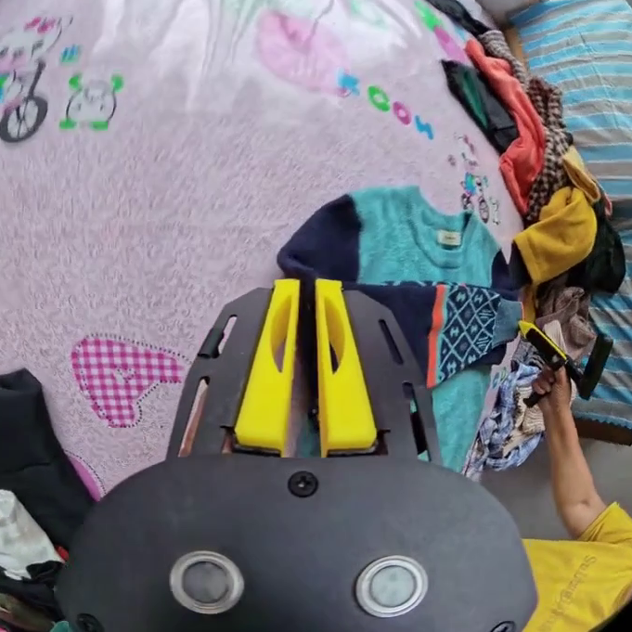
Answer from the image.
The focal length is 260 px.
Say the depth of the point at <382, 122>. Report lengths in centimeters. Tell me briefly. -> The point at <382, 122> appears at a camera distance of 29.0 cm.
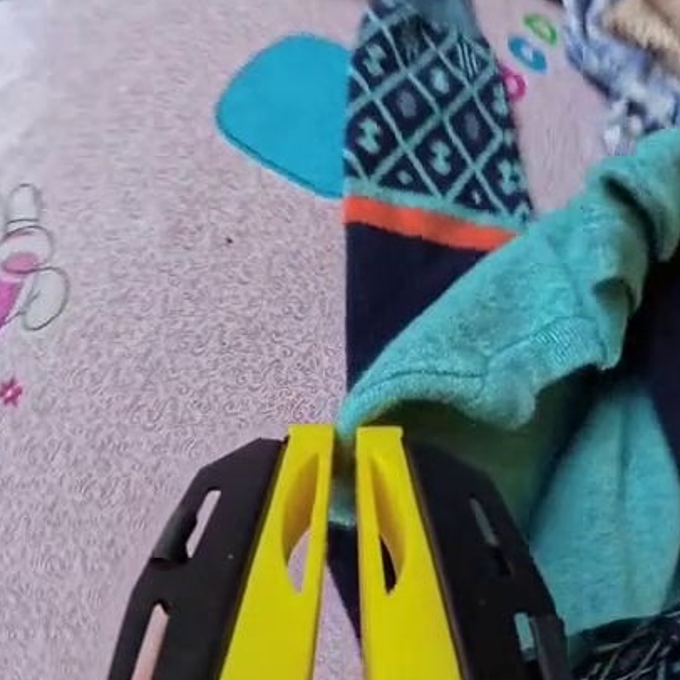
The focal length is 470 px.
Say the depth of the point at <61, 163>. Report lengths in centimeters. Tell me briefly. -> The point at <61, 163> appears at a camera distance of 26.8 cm.
